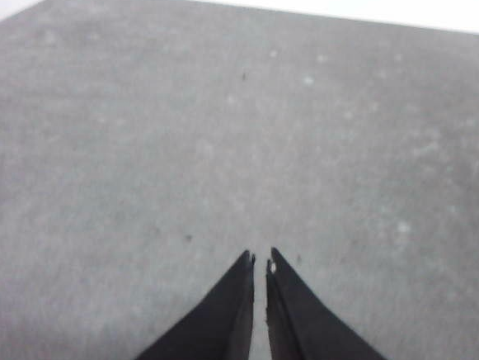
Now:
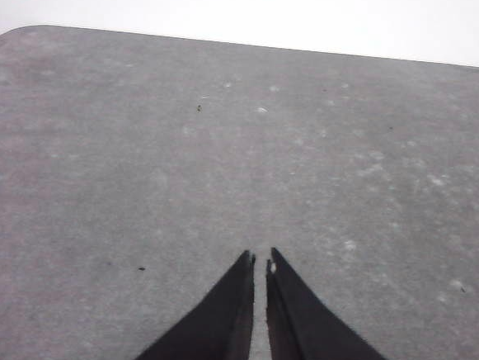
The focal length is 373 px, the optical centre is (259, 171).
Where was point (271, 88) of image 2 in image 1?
[319, 58]
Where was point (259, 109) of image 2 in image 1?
[306, 80]
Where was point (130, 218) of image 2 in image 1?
[177, 186]
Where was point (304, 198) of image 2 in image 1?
[354, 175]
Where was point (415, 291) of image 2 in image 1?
[474, 280]
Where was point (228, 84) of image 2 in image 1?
[274, 53]
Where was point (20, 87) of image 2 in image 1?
[68, 50]
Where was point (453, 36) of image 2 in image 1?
out of view
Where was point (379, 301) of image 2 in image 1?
[435, 288]
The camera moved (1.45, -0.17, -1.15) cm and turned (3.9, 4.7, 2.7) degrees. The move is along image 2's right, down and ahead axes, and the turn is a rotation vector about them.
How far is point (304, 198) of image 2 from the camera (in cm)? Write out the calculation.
In image 1: (354, 175)
Lens distortion: small
Without the rotation = (354, 175) rotated by (-3.9, -4.7, -2.7) degrees = (323, 196)
Parallax in x = 323 − 304 = 19 px
Pixels from centre = 323 − 259 = 64 px
Depth = (focal length × move right − pixels from centre × move ahead) ÷ parallax = (373 × 1.45 − 64 × (-1.15)) ÷ 19 = (540.85 − (-73.6)) ÷ 19 = 614.45 ÷ 19 = 32.3 cm
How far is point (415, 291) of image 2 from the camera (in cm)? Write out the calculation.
In image 1: (474, 280)
Lens distortion: small
Without the rotation = (474, 280) rotated by (-3.9, -4.7, -2.7) degrees = (444, 293)
Parallax in x = 444 − 415 = 29 px
Pixels from centre = 444 − 259 = 185 px
Depth = (focal length × move right − pixels from centre × move ahead) ÷ parallax = (373 × 1.45 − 185 × (-1.15)) ÷ 29 = (540.85 − (-212.75)) ÷ 29 = 753.6 ÷ 29 = 26.0 cm
